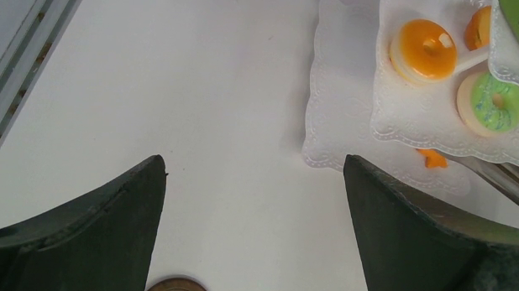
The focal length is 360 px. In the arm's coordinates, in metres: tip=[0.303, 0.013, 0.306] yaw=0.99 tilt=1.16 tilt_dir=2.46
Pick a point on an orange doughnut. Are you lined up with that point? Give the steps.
Orange doughnut: at (423, 49)
Where the gripper would land if lowered vertically: (201, 198)
Gap right in the image ~ 0.198 m
Gap up in the image ~ 0.136 m
Image right, in the arm's axes = (cos(yaw), sin(yaw)) = (cos(0.99), sin(0.99)) = (0.549, 0.836)
Image up, in the arm's axes = (-sin(yaw), cos(yaw)) = (-0.836, 0.549)
Move = gap right * image right + gap up * image up = 0.198 * (0.549, 0.836) + 0.136 * (-0.836, 0.549) = (-0.005, 0.240) m
Goal = tip + move = (0.303, 0.013) + (-0.005, 0.240) = (0.298, 0.253) m
Length of the move = sqrt((-0.005)**2 + 0.240**2) = 0.240 m
Lined up (within 0.02 m)? 0.240 >= 0.02, so no
